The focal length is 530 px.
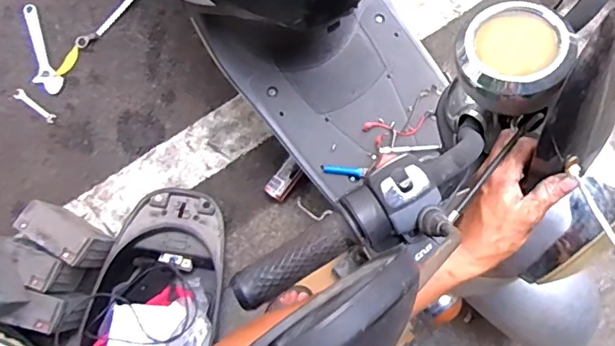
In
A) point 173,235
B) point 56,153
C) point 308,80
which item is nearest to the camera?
point 308,80

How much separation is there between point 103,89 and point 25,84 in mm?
200

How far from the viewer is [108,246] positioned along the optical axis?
4.499ft

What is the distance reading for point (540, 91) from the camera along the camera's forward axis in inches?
18.62

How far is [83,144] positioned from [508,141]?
4.221ft

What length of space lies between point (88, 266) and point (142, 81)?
0.519 meters

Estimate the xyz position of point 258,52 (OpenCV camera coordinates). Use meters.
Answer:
(-0.104, -0.268, 1.170)

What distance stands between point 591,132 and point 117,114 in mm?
1293

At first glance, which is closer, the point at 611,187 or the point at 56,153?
the point at 611,187

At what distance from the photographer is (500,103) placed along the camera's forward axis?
51.9cm

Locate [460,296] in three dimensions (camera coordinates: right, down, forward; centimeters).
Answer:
(23.9, 18.9, 81.6)

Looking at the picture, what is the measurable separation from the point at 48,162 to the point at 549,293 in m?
1.285

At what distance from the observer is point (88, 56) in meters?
1.568

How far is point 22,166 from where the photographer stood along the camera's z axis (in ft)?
4.956

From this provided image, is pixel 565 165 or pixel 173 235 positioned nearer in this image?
pixel 565 165

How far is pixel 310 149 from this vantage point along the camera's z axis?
47.17 inches

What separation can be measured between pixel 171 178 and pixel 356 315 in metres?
1.344

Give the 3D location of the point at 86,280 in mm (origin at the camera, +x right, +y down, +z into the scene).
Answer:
(-557, 269, 1460)

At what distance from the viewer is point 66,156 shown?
1.516m

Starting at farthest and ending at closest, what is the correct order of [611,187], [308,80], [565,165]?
1. [308,80]
2. [611,187]
3. [565,165]

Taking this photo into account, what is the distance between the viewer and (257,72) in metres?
1.190

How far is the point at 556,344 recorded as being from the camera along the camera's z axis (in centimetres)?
98.6

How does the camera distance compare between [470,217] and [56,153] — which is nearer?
[470,217]
